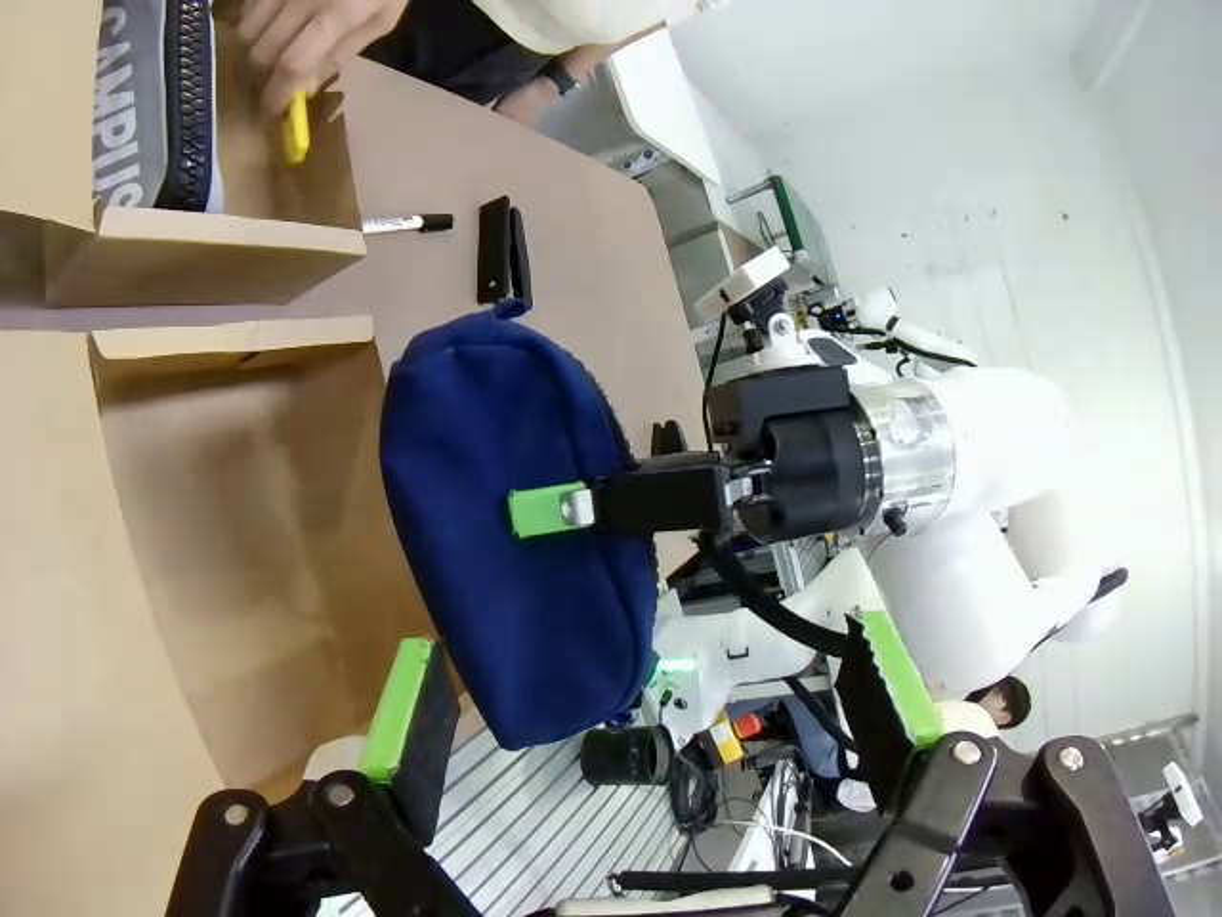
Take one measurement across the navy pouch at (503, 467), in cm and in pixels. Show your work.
Actual size ≈ 20.6 cm
Endpoints: (448, 323), (601, 720)
Size in pixels = √((601 - 448)² + (720 - 323)²) = 425 px
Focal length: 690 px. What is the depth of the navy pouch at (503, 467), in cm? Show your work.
Distance = focal length · actual size / size in pixels = 690 · 20.6 / 425 = 33.4 cm
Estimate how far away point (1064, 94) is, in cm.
275.5
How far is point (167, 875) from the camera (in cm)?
19.4
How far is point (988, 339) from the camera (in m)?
3.15
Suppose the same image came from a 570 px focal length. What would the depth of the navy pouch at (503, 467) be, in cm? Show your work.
Distance = focal length · actual size / size in pixels = 570 · 20.6 / 425 = 27.6 cm
